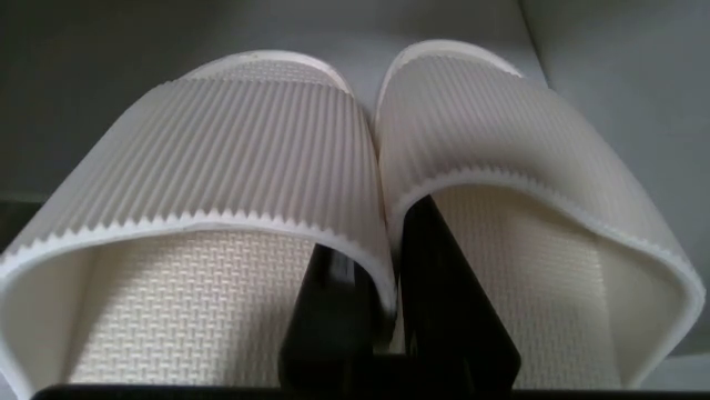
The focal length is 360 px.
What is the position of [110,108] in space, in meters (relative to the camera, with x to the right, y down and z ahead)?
(-0.137, -0.050, 0.202)

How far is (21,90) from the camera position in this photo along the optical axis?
0.667ft

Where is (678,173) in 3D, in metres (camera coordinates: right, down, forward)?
(0.122, -0.009, 0.133)

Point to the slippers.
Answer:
(255, 145)

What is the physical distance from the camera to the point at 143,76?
0.21 m

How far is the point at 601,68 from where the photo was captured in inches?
7.01

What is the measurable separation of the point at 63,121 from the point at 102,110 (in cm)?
2.0

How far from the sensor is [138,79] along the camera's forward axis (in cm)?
21.3

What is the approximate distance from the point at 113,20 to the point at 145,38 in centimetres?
2.7

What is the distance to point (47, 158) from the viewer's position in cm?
18.6

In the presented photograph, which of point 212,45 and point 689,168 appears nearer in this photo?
point 689,168

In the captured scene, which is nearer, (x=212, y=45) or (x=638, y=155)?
(x=638, y=155)

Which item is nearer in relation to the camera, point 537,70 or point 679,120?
point 679,120

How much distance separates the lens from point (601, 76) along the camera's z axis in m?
0.18

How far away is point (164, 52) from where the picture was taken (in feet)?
0.73

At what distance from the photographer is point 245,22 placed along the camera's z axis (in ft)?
0.80

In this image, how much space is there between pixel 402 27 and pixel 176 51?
5.87 inches

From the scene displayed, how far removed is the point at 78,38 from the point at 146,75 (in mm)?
54
